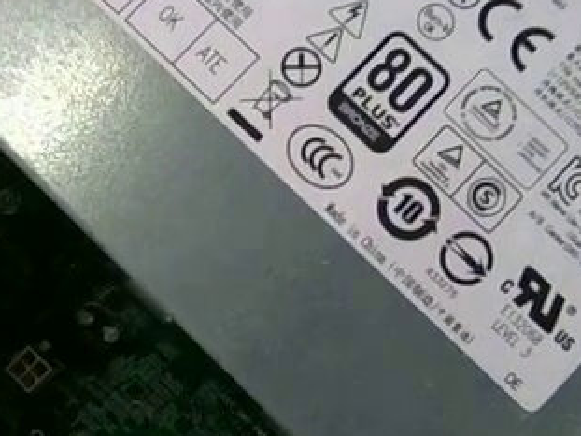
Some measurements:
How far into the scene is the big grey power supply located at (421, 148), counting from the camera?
Roughly 3.3in
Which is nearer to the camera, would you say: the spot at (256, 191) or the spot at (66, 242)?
The spot at (256, 191)
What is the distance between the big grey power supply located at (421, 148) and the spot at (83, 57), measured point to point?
Roughly 1.5in
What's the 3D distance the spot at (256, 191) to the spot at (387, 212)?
Roughly 0.6in
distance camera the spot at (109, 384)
Roughly 8.4in
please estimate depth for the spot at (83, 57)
Roughly 3.3in
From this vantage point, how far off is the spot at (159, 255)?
Roughly 3.2in
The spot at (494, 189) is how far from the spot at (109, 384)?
Roughly 6.3in
